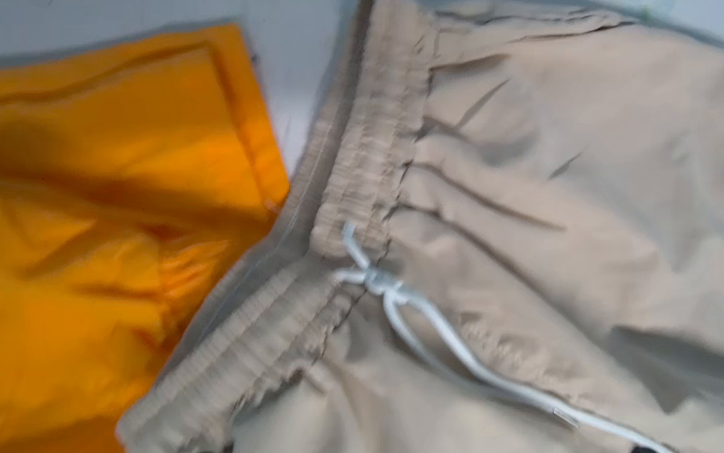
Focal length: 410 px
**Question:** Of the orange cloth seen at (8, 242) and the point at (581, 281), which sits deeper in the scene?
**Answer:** point at (581, 281)

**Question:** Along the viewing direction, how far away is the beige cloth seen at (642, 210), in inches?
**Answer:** 9.8

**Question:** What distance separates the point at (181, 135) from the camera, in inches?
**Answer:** 9.9

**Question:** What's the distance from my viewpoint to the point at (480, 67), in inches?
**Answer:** 10.2

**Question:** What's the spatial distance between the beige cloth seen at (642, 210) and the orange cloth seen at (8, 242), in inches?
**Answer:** 13.7

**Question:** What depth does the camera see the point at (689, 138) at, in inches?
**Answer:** 9.8

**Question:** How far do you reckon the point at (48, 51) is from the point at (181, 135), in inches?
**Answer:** 3.9

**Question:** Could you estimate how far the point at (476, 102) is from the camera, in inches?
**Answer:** 10.1

